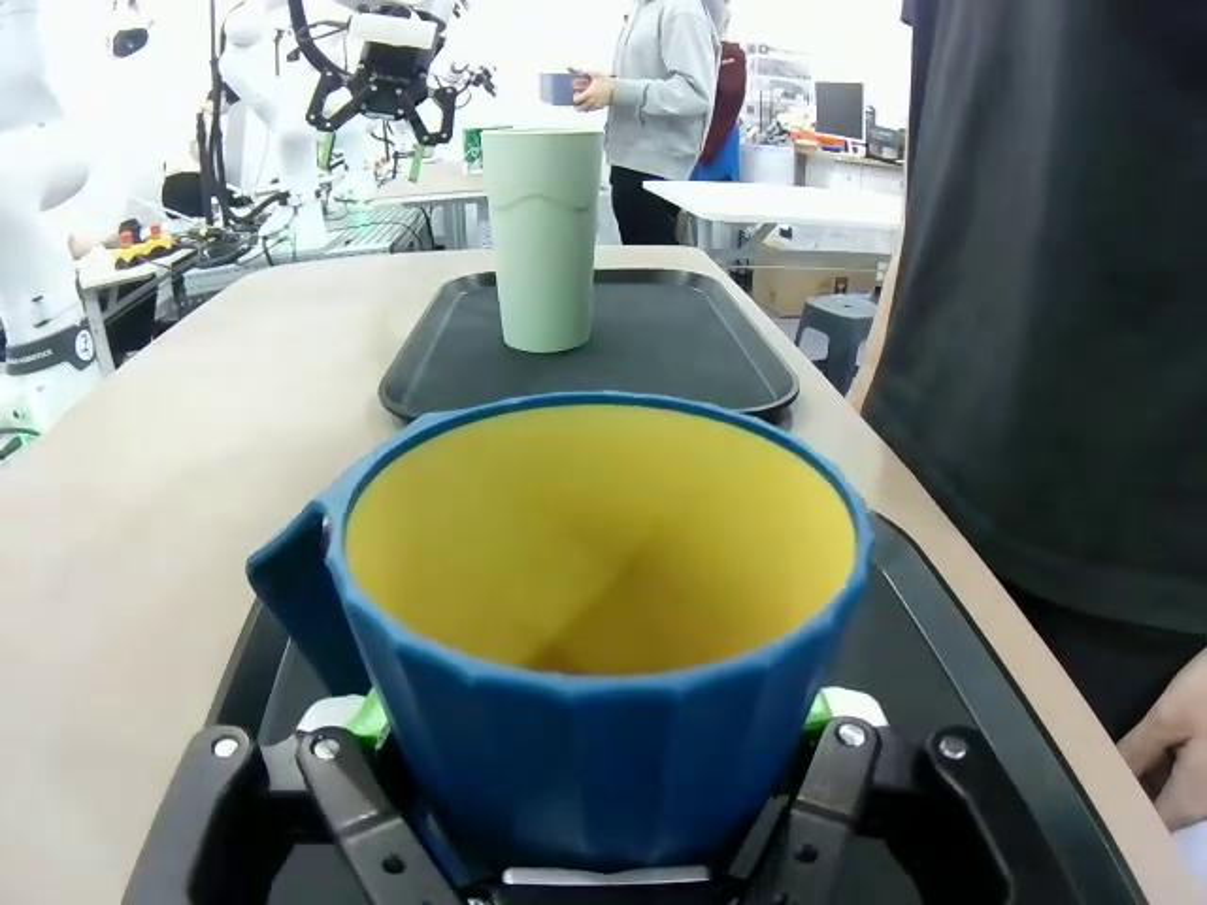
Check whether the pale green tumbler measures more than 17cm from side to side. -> no
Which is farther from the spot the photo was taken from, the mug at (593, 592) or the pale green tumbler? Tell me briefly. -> That's the pale green tumbler.
